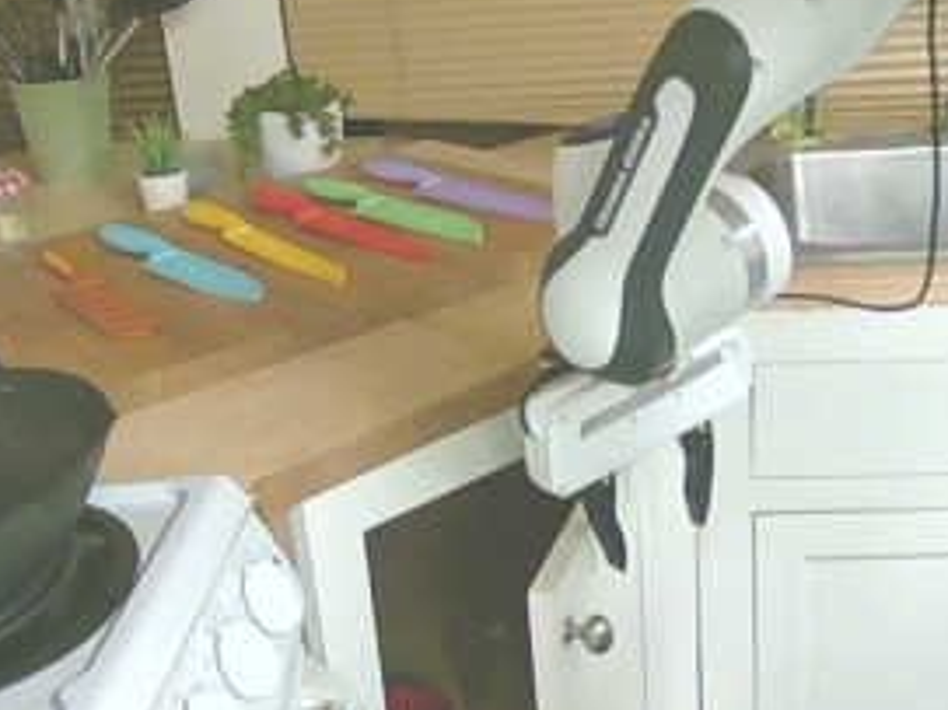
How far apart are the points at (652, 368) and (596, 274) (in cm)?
7.1
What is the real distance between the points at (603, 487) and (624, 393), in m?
0.077
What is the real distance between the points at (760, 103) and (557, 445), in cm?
34.1
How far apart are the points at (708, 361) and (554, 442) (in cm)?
14.9
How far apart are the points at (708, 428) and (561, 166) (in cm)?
26.4
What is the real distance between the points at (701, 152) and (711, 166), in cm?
1.4
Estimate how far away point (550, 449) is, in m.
0.994
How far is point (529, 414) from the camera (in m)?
0.991
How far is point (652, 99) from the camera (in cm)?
76.6
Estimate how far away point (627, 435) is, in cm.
103.2
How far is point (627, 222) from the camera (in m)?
0.804
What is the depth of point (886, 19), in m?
0.733
